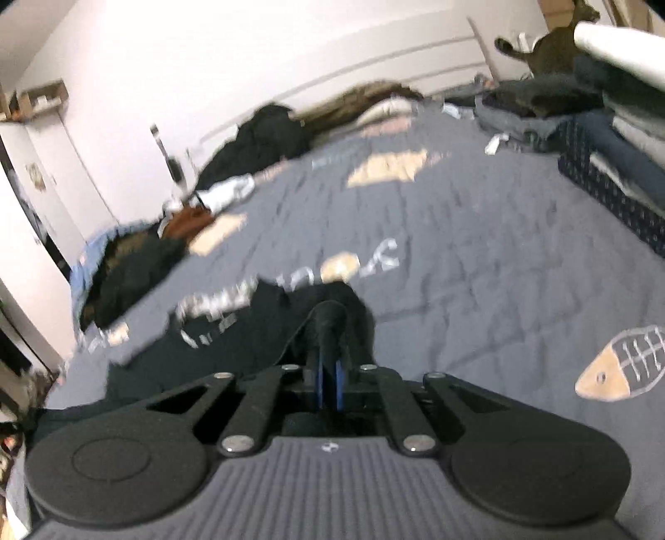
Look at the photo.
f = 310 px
camera range to the surface at (x=380, y=27) ... 1188 mm.
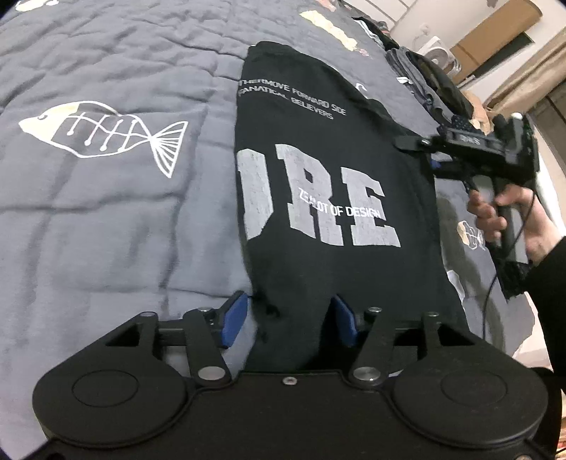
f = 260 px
camera range to the surface at (x=314, y=328) ... 131 mm.
